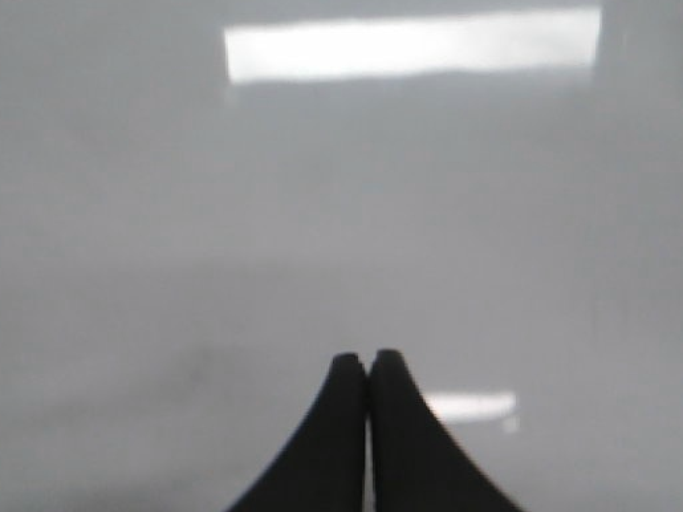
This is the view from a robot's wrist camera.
(1) Report the depth value at the surface at (188,216).
Solution: 179 millimetres
(2) depth of the surface at (422,196)
Solution: 177 millimetres
(3) In this picture, how far from the camera is the surface at (609,231)?
Solution: 173 millimetres
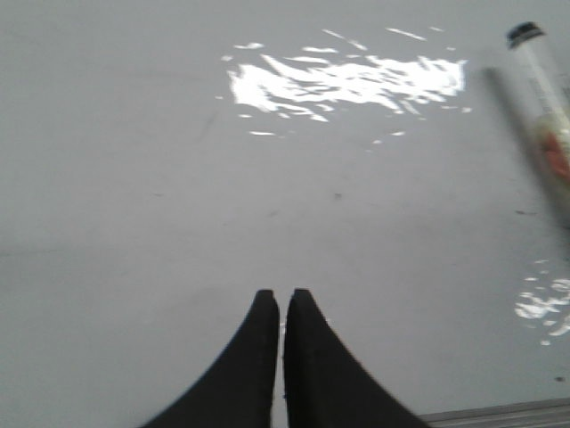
(4) Report the depth value at the surface at (383,336).
Solution: 190 millimetres
(5) depth of the surface at (41,71)
Solution: 192 millimetres
(6) In this picture, how far from the camera is the surface at (499,146)?
Solution: 218 millimetres
